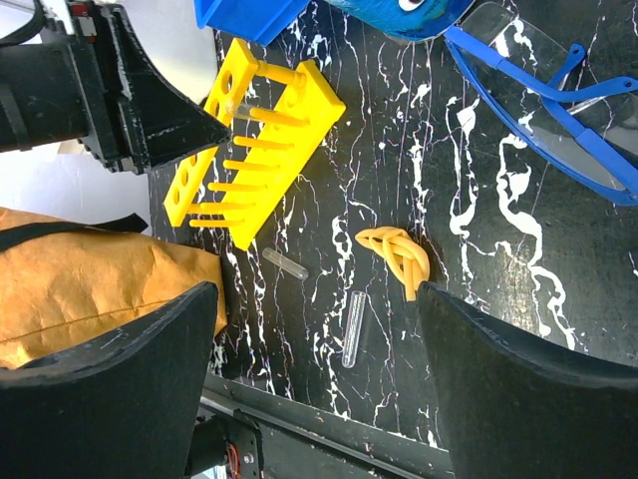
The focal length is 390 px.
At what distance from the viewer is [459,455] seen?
106 mm

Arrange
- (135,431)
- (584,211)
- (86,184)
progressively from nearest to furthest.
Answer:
(135,431), (584,211), (86,184)

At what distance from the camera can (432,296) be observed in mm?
130

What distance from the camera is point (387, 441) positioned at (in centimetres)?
37.1

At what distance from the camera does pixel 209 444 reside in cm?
53.7

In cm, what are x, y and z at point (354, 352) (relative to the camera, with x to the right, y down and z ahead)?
(3.0, 10.5, 37.7)

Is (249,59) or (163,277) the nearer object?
(249,59)

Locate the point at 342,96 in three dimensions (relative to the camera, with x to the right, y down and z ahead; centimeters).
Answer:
(1.9, -14.3, 37.9)

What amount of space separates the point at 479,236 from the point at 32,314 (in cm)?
53.1

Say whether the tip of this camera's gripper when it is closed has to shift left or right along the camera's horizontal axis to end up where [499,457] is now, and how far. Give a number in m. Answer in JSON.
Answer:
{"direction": "right", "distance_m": 0.040}

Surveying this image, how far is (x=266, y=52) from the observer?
469mm

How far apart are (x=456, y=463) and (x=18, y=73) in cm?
27.5

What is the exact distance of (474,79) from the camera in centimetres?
26.4

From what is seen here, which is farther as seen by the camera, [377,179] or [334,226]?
[334,226]

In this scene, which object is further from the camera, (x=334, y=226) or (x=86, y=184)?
(x=86, y=184)

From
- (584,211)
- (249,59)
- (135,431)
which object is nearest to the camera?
(135,431)

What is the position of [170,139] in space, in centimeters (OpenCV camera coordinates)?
(-10.9, -7.5, 27.9)

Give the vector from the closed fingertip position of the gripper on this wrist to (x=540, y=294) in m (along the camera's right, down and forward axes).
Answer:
(0.144, 0.014, 0.104)

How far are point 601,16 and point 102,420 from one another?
301 millimetres

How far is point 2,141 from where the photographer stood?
0.706 feet

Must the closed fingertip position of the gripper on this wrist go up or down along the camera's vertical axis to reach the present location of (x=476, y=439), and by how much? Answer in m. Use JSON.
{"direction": "down", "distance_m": 0.029}

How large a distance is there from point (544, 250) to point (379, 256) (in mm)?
138

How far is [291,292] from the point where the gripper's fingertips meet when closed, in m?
0.30

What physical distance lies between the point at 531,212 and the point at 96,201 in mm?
783

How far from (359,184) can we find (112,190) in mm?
630

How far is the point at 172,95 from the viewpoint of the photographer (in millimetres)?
266

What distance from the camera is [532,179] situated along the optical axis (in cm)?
25.4
